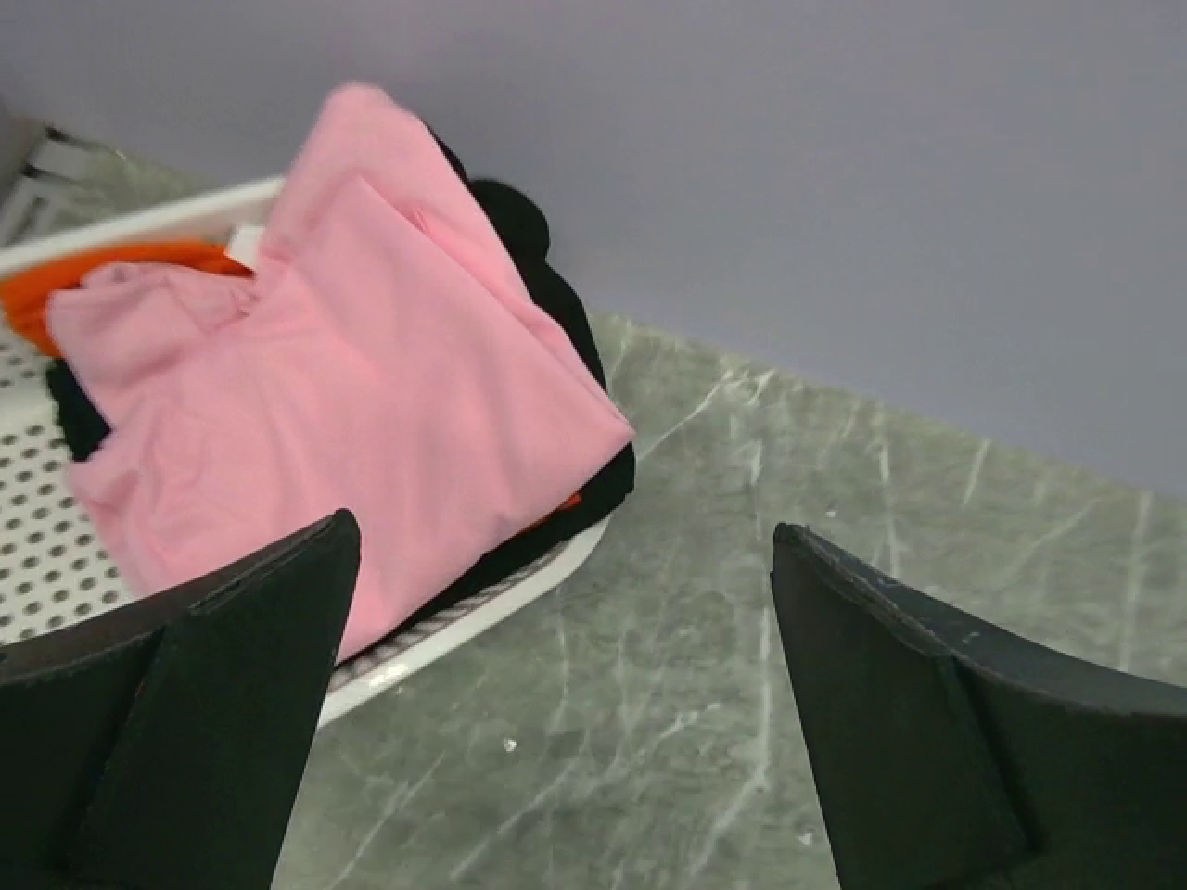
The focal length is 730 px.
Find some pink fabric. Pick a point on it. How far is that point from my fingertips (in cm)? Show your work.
Where the fingertips would meet: at (562, 536), depth ≈ 14.9 cm
Pink fabric: at (384, 379), depth ≈ 34.2 cm
Ahead = object depth − fingertip depth = 34.2 − 14.9 = 19.3 cm
Right of the fingertips ≈ -9.1 cm
Down from the fingertips ≈ -5.1 cm
Distance = √(ahead² + right² + down²) = √(19.3² + (-9.1)² + (-5.1)²) = 21.9 cm
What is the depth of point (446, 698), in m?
0.380
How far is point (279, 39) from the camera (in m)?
0.344
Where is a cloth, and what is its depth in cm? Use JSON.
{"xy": [34, 297], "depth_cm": 31.5}
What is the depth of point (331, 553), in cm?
13.5
